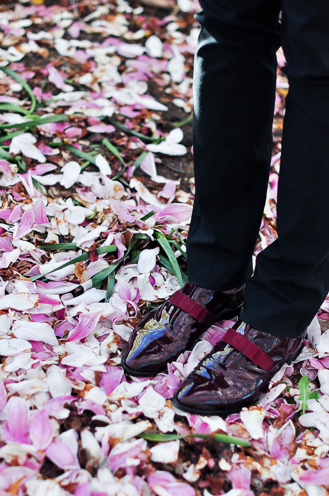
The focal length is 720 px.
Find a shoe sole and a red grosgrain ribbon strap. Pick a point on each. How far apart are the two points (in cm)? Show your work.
Shoe sole: pixel (224, 411), depth: about 116.4 cm
Red grosgrain ribbon strap: pixel (248, 349), depth: about 119.1 cm
Gap across the image: about 10.5 cm
Depth gap = 119.1 - 116.4 = 2.7 cm
Straight-line distance = sqrt(gap across the image^2 + depth gap^2) = sqrt(10.5^2 + 2.7^2) = 10.8 cm
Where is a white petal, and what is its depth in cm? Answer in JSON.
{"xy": [34, 331], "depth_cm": 122.8}
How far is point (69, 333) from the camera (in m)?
1.257
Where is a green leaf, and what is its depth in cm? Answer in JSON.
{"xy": [203, 436], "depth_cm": 112.0}
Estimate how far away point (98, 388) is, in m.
1.163
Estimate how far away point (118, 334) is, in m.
1.292
